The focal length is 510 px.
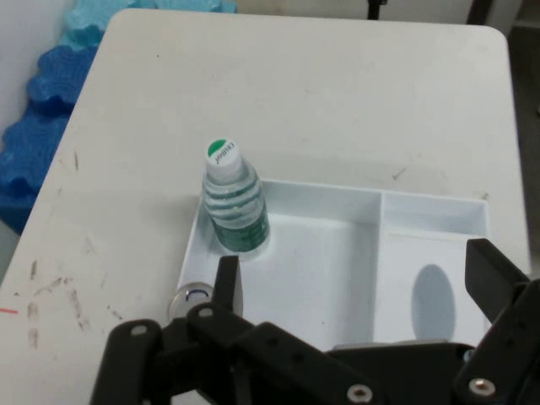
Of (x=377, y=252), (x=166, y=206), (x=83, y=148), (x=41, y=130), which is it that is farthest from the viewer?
(x=41, y=130)

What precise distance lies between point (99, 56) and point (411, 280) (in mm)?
564

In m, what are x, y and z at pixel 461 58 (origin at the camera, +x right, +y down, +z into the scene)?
(0.267, -0.200, 0.718)

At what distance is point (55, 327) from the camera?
56.4 cm

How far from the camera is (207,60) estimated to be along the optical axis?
748 mm

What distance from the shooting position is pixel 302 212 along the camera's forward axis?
59.0cm

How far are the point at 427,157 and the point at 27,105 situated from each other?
0.612m

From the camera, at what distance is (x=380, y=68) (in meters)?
0.716

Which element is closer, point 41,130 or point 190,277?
point 190,277

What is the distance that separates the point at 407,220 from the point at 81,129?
17.57 inches

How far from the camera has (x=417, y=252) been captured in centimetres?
49.7

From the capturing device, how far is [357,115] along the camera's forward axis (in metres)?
0.677

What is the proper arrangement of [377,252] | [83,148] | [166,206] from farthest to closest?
[83,148] → [166,206] → [377,252]

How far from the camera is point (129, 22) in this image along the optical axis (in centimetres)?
80.2

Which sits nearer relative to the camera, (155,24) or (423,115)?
(423,115)

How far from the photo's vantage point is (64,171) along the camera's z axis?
0.666 meters

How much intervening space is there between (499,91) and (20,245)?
640mm

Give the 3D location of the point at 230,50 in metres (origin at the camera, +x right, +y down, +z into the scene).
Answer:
(-0.058, -0.224, 0.754)

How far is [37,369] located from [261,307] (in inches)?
9.60

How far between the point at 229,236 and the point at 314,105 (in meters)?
0.259

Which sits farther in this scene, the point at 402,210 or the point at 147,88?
the point at 147,88

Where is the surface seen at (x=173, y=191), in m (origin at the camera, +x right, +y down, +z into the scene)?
(-0.121, -0.013, 0.638)

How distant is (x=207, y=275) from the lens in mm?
565
